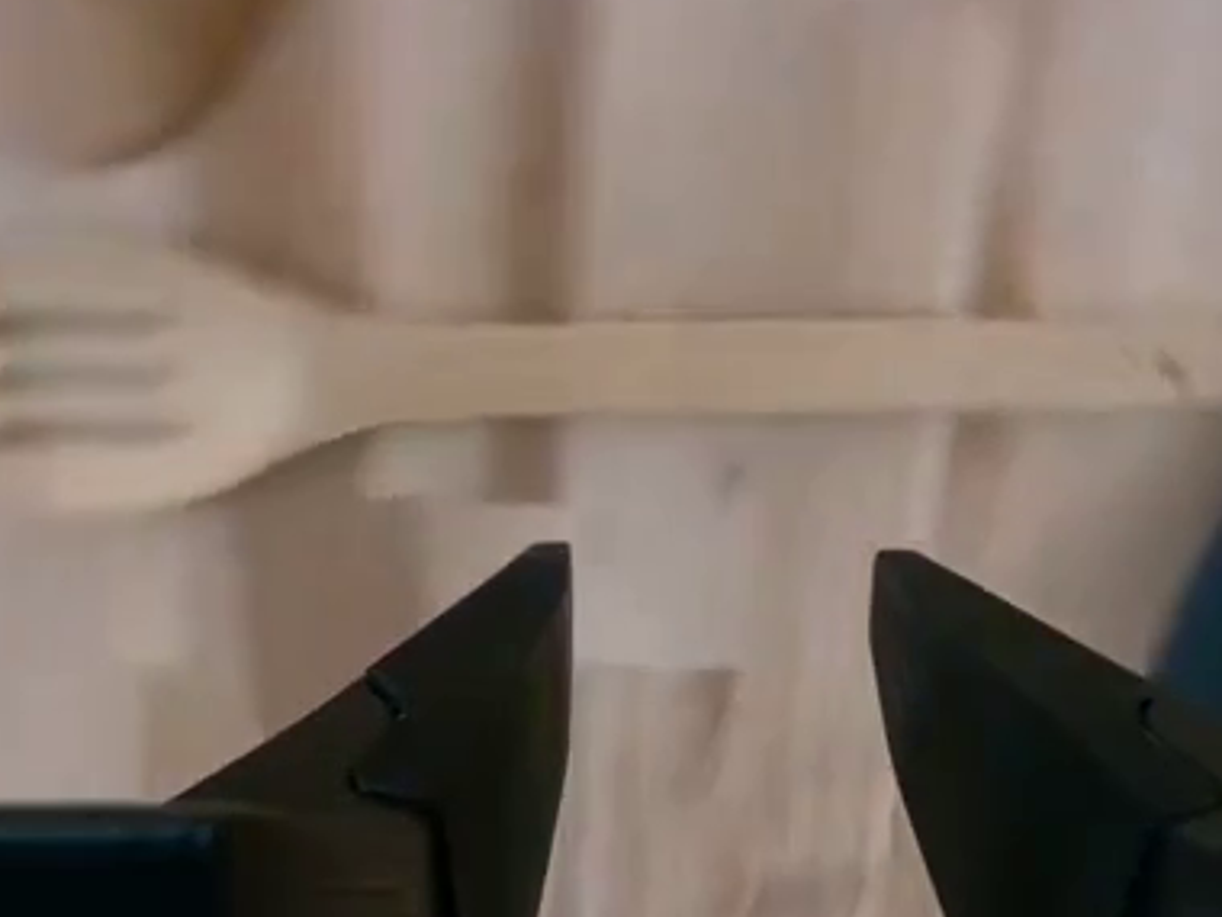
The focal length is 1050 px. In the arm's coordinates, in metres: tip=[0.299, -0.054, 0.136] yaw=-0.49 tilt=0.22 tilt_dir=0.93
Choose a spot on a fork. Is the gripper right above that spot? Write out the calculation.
Fork: at (528, 374)
Where the gripper would land: (659, 440)
Error right in the picture ≈ -0.030 m
Error up in the picture ≈ 0.016 m
Picture right, in the arm's axes = (cos(yaw), sin(yaw)) = (cos(-0.49), sin(-0.49)) = (0.882, -0.471)
Picture up, in the arm's axes = (-sin(yaw), cos(yaw)) = (0.471, 0.882)
Move = error right × picture right + error up × picture up = -0.030 × (0.882, -0.471) + 0.016 × (0.471, 0.882) = (-0.019, 0.028) m
Goal = tip + move = (0.299, -0.054) + (-0.019, 0.028) = (0.280, -0.026) m
Distance to move = √((-0.019)² + 0.028²) = 0.034 m
Lined up (within 0.02 m)? 0.034 ≥ 0.02, so no
